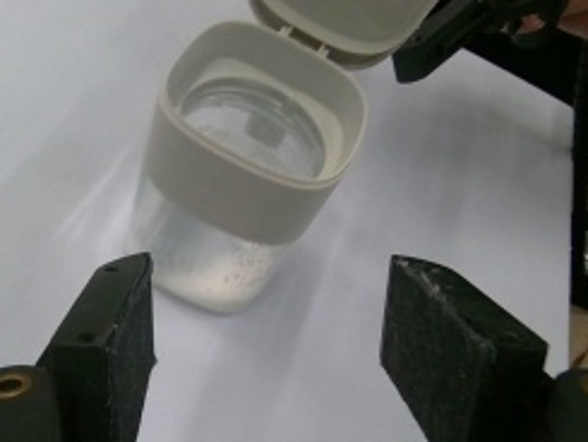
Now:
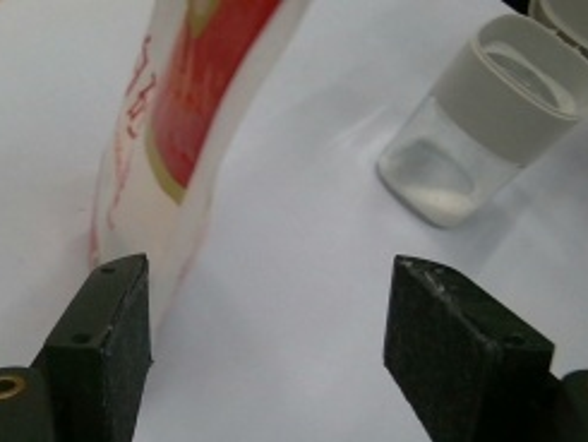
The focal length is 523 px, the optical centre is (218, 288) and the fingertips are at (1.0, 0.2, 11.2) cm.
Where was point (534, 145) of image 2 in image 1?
[297, 219]
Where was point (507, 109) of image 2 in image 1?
[240, 188]
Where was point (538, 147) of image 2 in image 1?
[305, 219]
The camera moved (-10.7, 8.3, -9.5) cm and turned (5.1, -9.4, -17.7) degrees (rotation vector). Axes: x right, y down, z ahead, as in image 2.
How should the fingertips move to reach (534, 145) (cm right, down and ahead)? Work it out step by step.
Same point in image 1: (297, 219)
Lens distortion: small
Without the rotation = (297, 219) rotated by (-5.1, 9.4, 17.7) degrees = (397, 305)
Disparity in y = 305 - 145 = 160 px
Pixels from centre = 305 - 288 = 17 px
Depth = (focal length * move down - pixels from centre * move ahead) / disparity = (523 * 8.3 - 17 * (-9.5)) / 160 = (4340.9 - (-161.5)) / 160 = 4502.4 / 160 = 28.1 cm
Right of the camera ≈ 17.1 cm
Down from the camera ≈ -7.8 cm
Offset = (right, down, depth) - fingertips = (17.1, -7.8, 28.1) - (1.0, 0.2, 11.2) = (16.1, -8.0, 16.9) cm
Would the fingertips close on that exact spot? no
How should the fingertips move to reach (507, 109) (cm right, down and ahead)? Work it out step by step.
Same point in image 1: (240, 188)
Lens distortion: small
Without the rotation = (240, 188) rotated by (-5.1, 9.4, 17.7) degrees = (348, 258)
Disparity in x = 348 - 507 = -159 px
Pixels from centre = 348 - 218 = 130 px
Depth = (focal length * move right - pixels from centre * move ahead) / disparity = (523 * (-10.7) - 130 * (-9.5)) / (-159) = (-5596.1 - (-1235)) / (-159) = -4361.1 / (-159) = 27.4 cm
Right of the camera ≈ 15.3 cm
Down from the camera ≈ -9.5 cm
Offset = (right, down, depth) - fingertips = (15.3, -9.5, 27.4) - (1.0, 0.2, 11.2) = (14.3, -9.7, 16.2) cm
Would the fingertips close on that exact spot? no
